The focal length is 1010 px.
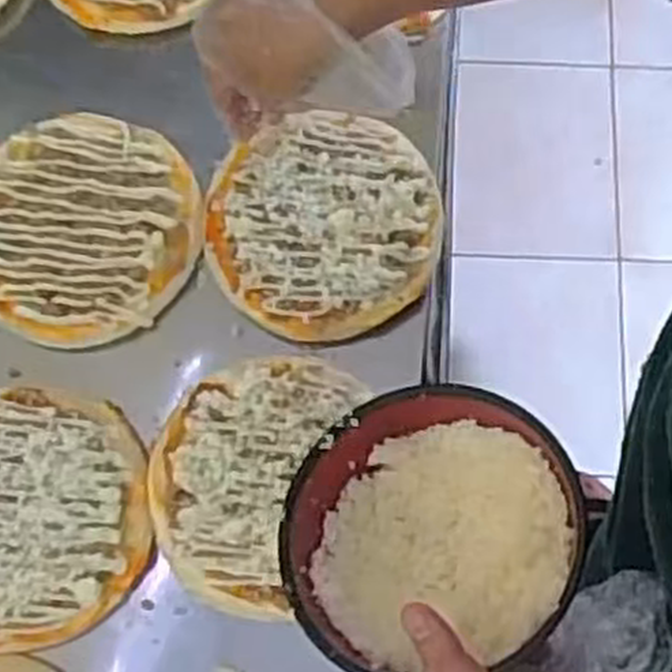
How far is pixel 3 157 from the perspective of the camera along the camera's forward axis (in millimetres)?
674

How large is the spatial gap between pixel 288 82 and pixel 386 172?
11.6 centimetres

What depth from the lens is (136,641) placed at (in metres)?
0.60

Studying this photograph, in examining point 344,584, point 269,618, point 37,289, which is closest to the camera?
point 344,584

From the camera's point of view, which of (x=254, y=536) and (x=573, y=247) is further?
(x=573, y=247)

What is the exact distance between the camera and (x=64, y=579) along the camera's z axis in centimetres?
59.3

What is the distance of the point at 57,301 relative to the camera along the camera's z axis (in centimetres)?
64.0

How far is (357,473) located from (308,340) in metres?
0.12

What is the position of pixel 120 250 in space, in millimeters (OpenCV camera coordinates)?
(-132, -54, 647)

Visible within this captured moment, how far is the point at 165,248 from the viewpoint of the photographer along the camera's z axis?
0.65 meters

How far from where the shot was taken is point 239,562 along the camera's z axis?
583 mm

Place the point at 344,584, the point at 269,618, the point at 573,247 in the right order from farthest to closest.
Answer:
1. the point at 573,247
2. the point at 269,618
3. the point at 344,584

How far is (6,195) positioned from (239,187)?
0.15 metres

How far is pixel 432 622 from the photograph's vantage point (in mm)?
432

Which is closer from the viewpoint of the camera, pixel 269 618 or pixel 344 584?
pixel 344 584

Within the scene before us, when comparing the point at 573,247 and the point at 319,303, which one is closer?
the point at 319,303

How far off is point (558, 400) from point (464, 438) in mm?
863

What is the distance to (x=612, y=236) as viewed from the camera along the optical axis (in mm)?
1427

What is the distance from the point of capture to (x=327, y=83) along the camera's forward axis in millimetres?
543

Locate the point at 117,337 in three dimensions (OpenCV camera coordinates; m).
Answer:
(-0.134, 0.001, 0.645)

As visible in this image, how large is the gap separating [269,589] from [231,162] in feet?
0.87

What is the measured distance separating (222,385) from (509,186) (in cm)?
91.0

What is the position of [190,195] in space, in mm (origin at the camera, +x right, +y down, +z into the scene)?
(-91, -89, 654)
